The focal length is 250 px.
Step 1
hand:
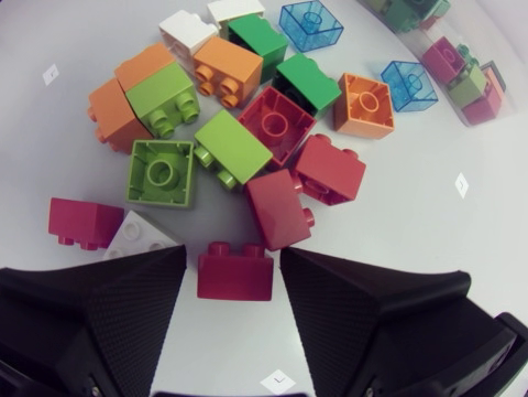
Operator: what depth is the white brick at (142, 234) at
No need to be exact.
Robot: about 11 cm
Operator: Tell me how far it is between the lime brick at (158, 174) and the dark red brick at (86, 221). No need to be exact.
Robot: about 4 cm
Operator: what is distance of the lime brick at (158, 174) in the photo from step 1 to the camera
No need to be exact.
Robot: about 12 cm
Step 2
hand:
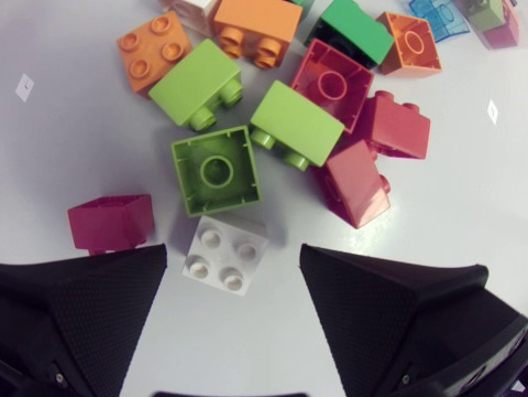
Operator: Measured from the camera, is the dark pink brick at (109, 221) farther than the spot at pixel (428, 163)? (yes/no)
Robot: no
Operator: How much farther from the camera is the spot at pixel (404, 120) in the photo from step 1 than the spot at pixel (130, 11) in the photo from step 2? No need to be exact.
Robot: 6 cm
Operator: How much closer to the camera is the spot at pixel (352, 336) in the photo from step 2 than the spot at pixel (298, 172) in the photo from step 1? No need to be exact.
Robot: 4 cm
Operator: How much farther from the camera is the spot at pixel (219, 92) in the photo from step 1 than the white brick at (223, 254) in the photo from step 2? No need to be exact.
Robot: 2 cm
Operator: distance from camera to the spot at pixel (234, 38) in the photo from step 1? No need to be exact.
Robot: about 12 cm
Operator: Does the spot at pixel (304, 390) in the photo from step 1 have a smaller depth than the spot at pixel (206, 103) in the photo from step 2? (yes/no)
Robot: no
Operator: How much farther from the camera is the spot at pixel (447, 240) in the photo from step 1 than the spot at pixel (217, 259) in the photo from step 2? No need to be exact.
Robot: 4 cm
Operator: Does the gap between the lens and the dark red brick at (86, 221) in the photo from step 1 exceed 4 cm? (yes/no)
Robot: yes
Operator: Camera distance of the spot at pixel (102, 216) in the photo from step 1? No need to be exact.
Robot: about 10 cm
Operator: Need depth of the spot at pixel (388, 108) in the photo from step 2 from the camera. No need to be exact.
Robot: about 9 cm
